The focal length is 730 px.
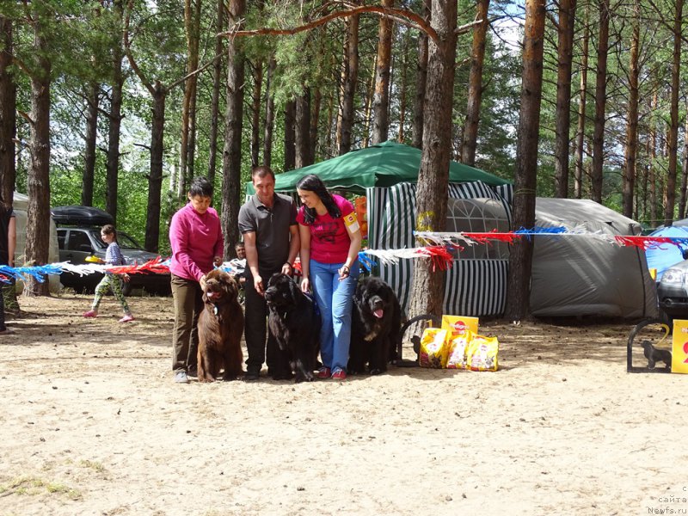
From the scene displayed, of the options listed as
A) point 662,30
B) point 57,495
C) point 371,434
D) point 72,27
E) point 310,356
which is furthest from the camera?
point 662,30

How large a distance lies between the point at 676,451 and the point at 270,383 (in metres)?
3.26

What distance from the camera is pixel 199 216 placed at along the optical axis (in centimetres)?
635

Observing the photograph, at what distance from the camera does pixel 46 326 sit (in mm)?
10070

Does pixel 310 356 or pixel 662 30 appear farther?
pixel 662 30

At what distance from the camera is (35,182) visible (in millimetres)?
13031

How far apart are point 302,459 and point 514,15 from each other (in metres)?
12.8

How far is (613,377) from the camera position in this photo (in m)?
6.61

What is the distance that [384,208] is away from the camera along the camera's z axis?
10711 mm

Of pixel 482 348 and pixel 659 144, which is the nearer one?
pixel 482 348

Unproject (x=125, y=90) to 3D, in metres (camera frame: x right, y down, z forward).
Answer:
(-9.87, -7.57, 32.91)

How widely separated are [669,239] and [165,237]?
24.1 m

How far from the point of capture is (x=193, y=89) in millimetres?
25188

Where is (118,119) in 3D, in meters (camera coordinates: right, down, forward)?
(-6.92, -4.23, 22.28)

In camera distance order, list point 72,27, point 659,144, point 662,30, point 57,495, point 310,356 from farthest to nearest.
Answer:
point 659,144
point 662,30
point 72,27
point 310,356
point 57,495

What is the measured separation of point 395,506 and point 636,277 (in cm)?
1018

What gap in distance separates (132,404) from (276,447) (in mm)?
1595

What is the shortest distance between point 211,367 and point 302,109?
12.2 m

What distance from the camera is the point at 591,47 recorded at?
2925 cm

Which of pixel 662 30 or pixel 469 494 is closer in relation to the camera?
pixel 469 494

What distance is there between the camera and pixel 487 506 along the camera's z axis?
334 centimetres

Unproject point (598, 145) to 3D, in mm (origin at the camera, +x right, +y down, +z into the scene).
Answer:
(6704, -2951, 19109)

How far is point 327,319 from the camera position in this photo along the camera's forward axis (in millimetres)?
6379
